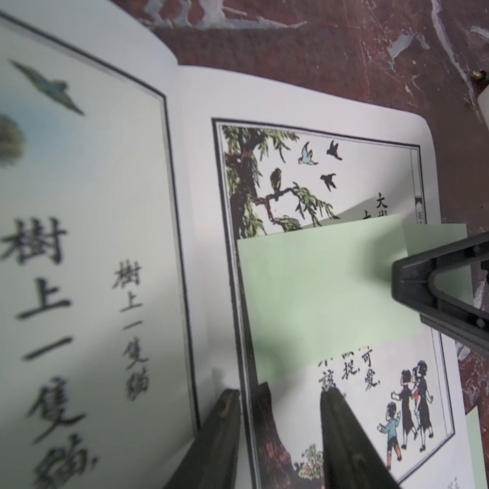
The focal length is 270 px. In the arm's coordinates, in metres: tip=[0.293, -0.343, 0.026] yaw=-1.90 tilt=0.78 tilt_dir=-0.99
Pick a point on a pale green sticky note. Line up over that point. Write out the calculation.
Pale green sticky note: at (316, 276)
Where the gripper would land: (261, 385)
Offset right in the image ≈ 0.026 m
Offset up in the image ≈ 0.039 m
Image right, in the arm's axes = (cos(yaw), sin(yaw)) = (cos(-1.90), sin(-1.90)) = (-0.323, -0.946)
Image up, in the arm's axes = (-sin(yaw), cos(yaw)) = (0.946, -0.323)
Move = offset right × image right + offset up × image up = 0.026 × (-0.323, -0.946) + 0.039 × (0.946, -0.323) = (0.028, -0.037) m
New position = tip + move = (0.293, -0.343) + (0.028, -0.037) = (0.321, -0.380) m
Length of the move = √(0.028² + (-0.037)²) = 0.046 m
Lined up to begin with (within 0.02 m)? 0.046 ≥ 0.02, so no
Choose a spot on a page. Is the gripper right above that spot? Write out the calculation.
Page: at (45, 364)
Where the gripper would land: (261, 385)
Offset right in the image ≈ -0.067 m
Offset up in the image ≈ 0.017 m
Image right, in the arm's axes = (cos(yaw), sin(yaw)) = (cos(-1.90), sin(-1.90)) = (-0.323, -0.946)
Image up, in the arm's axes = (-sin(yaw), cos(yaw)) = (0.946, -0.323)
Move = offset right × image right + offset up × image up = -0.067 × (-0.323, -0.946) + 0.017 × (0.946, -0.323) = (0.038, 0.058) m
New position = tip + move = (0.293, -0.343) + (0.038, 0.058) = (0.331, -0.285) m
Length of the move = √(0.038² + 0.058²) = 0.069 m
Lined up (within 0.02 m)? 0.069 ≥ 0.02, so no
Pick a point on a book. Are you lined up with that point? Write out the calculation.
Book: at (91, 168)
Where the gripper would land: (261, 385)
Offset right in the image ≈ -0.059 m
Offset up in the image ≈ 0.068 m
Image right, in the arm's axes = (cos(yaw), sin(yaw)) = (cos(-1.90), sin(-1.90)) = (-0.323, -0.946)
Image up, in the arm's axes = (-sin(yaw), cos(yaw)) = (0.946, -0.323)
Move = offset right × image right + offset up × image up = -0.059 × (-0.323, -0.946) + 0.068 × (0.946, -0.323) = (0.083, 0.034) m
New position = tip + move = (0.293, -0.343) + (0.083, 0.034) = (0.376, -0.309) m
Length of the move = √(0.083² + 0.034²) = 0.090 m
Lined up (within 0.02 m)? 0.090 ≥ 0.02, so no
